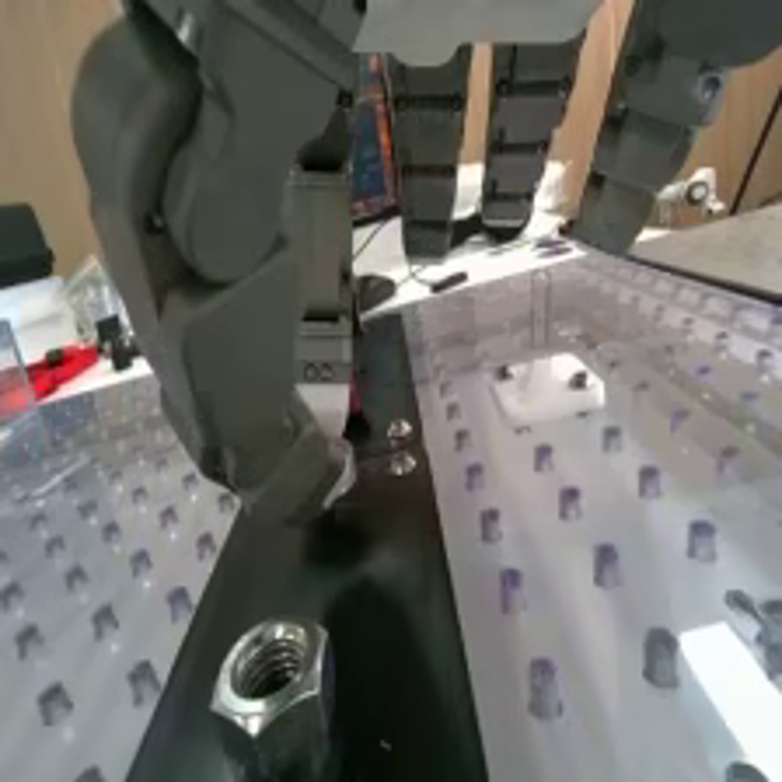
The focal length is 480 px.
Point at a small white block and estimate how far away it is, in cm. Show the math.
Location: (549, 389)
Endpoints: (498, 399), (597, 378)
Span in the image = sqrt((597 - 498)**2 + (399 - 378)**2) = 101 px
Actual span ~ 3.9 cm
Depth = focal length * actual span / span in the image = 480 * 3.9 / 101 = 18.5 cm
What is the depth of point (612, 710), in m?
0.090
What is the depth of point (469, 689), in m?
0.091
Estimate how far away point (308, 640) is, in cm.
8.4
